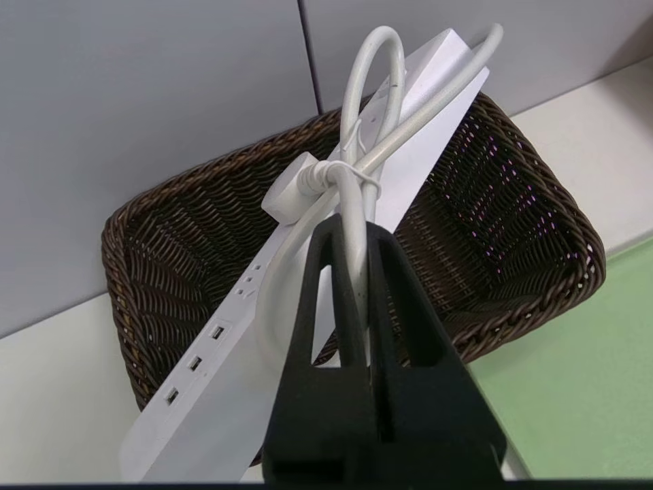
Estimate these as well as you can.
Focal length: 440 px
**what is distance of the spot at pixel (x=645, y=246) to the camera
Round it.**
36 cm.

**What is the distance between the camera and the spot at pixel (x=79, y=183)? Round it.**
29 cm.

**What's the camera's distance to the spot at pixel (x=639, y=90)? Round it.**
44 cm.

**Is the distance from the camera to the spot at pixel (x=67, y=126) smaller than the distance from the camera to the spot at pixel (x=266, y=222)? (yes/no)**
Yes.

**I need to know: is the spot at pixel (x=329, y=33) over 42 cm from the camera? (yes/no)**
No.

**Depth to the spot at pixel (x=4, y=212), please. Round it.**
28 cm.

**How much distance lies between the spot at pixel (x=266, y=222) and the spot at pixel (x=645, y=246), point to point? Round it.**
32 cm.

